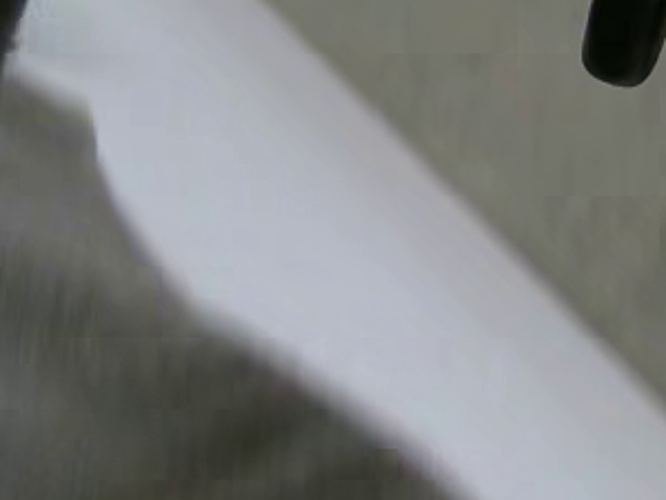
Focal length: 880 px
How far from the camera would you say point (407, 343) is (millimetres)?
456 mm
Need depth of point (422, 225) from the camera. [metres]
0.64 m
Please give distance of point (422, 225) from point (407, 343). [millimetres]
195 mm
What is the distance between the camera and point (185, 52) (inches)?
24 in
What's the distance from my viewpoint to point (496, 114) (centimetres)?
75 cm
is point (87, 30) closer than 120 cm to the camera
Yes
